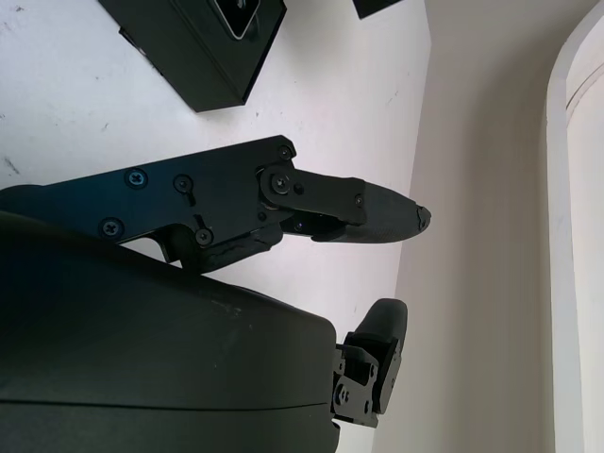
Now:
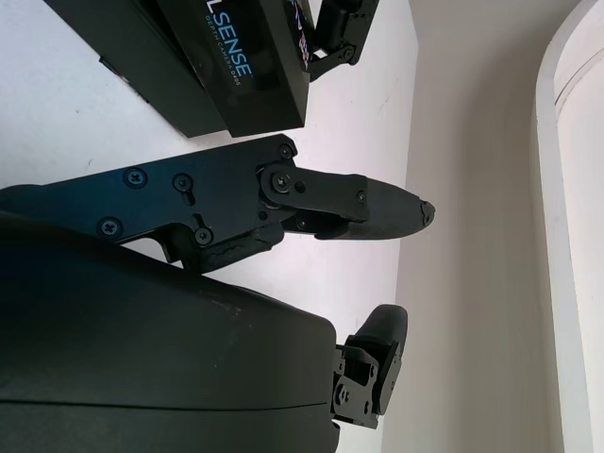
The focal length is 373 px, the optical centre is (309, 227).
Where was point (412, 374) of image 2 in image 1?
[409, 367]
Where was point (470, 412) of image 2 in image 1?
[464, 407]
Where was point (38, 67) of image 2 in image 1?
[62, 34]
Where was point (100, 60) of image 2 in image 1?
[120, 32]
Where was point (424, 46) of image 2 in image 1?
[437, 43]
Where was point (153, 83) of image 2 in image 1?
[167, 57]
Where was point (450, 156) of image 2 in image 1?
[458, 154]
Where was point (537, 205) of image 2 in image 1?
[542, 205]
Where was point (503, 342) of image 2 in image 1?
[501, 339]
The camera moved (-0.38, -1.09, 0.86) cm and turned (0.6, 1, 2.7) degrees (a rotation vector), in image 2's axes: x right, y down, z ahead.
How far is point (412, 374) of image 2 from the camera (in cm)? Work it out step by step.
Match in image 1: (409, 367)
Lens distortion: small
With the camera's turn undone = (409, 367) rotated by (-0.6, -1, -2.7) degrees = (409, 366)
Parallax in y = 366 − 374 = -8 px, too small to triangulate
Depth by eye ≈ 62.9 cm
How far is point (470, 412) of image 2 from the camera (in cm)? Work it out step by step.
Match in image 1: (464, 407)
Lens distortion: small
With the camera's turn undone = (464, 407) rotated by (-0.6, -1, -2.7) degrees = (466, 403)
Parallax in y = 403 − 412 = -9 px, too small to triangulate
Depth by eye ≈ 58.0 cm
